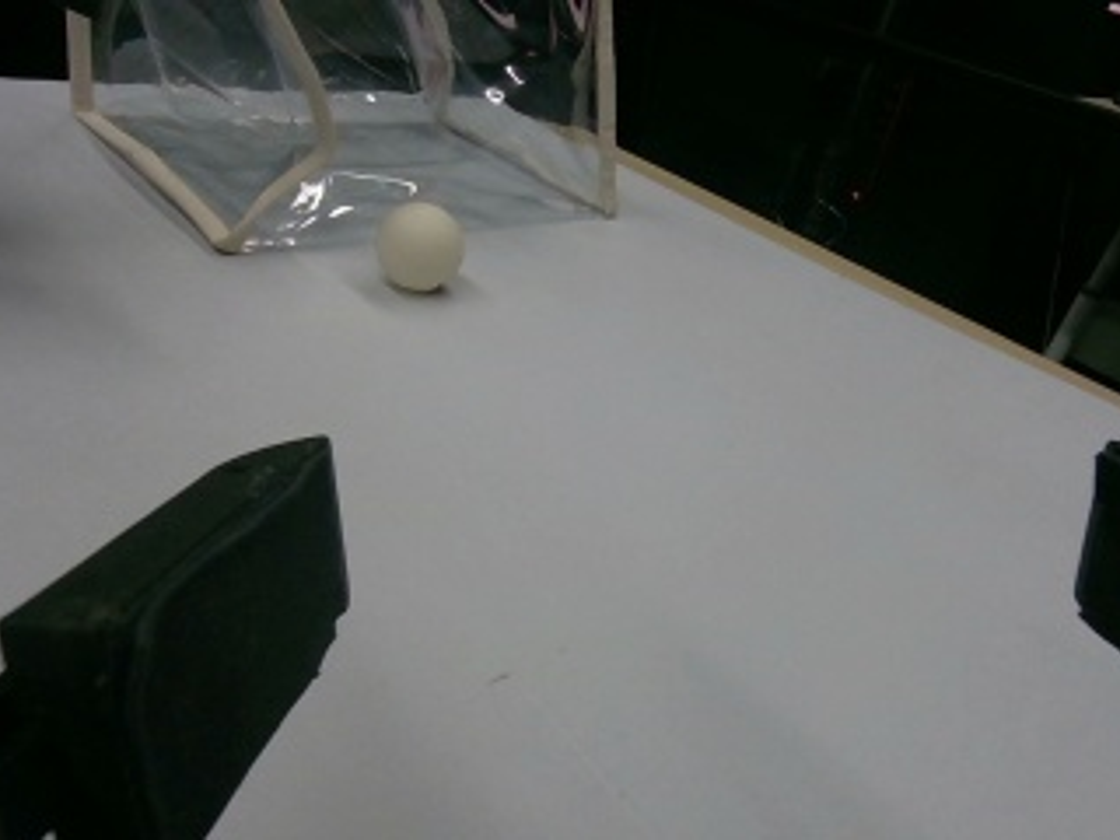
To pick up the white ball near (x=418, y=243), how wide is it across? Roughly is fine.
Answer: 4 centimetres
